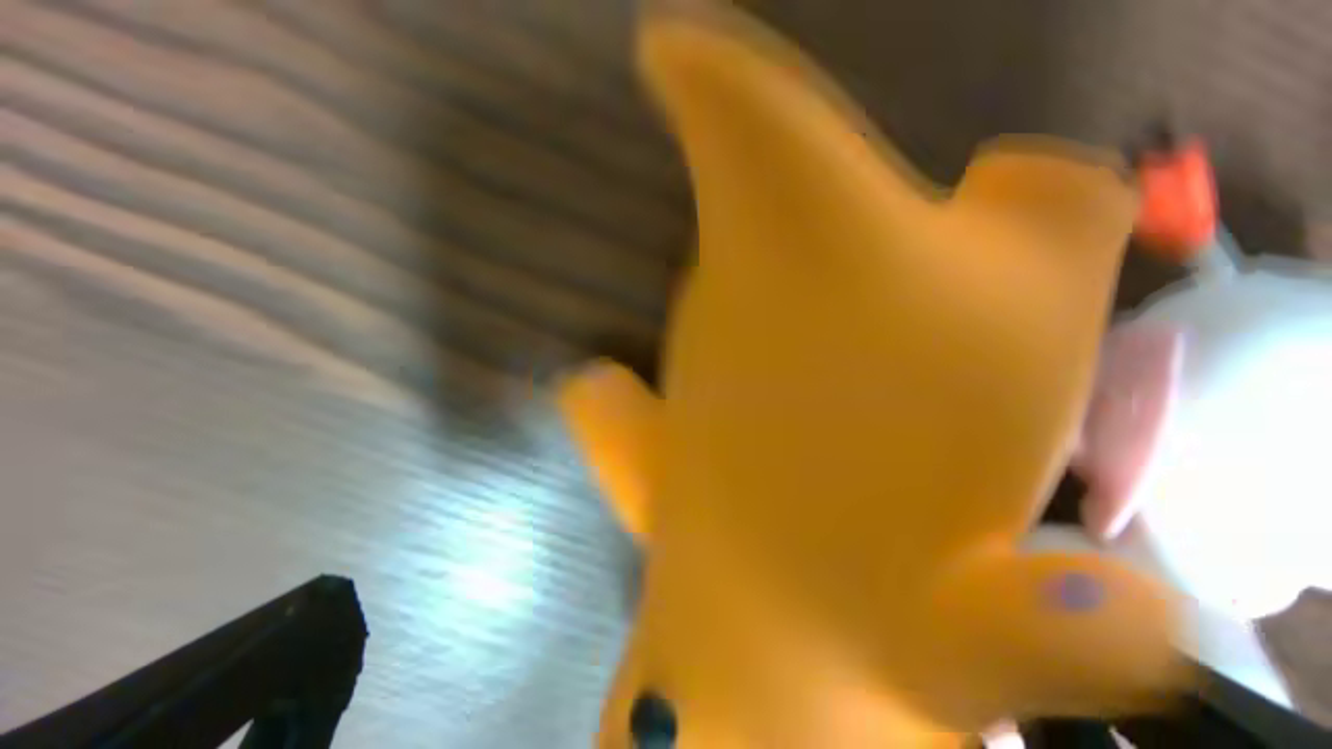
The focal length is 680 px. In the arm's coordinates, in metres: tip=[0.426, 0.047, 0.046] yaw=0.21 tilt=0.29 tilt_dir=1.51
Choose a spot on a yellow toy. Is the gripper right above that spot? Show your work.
Yellow toy: pixel (829, 471)
Going straight down, the gripper lands at: (654, 540)
Error right in the picture ≈ 0.026 m
Error up in the picture ≈ 0.017 m
Picture right, in the arm's axes = (cos(yaw), sin(yaw)) = (cos(0.21), sin(0.21)) = (0.978, 0.208)
Picture up, in the arm's axes = (-sin(yaw), cos(yaw)) = (-0.208, 0.978)
Move = error right × picture right + error up × picture up = 0.026 × (0.978, 0.208) + 0.017 × (-0.208, 0.978) = (0.022, 0.022) m
Target = tip + move = (0.426, 0.047) + (0.022, 0.022) = (0.448, 0.069) m
Distance to move = √(0.022² + 0.022²) = 0.031 m
Lined up (within 0.02 m)? 0.031 ≥ 0.02, so no
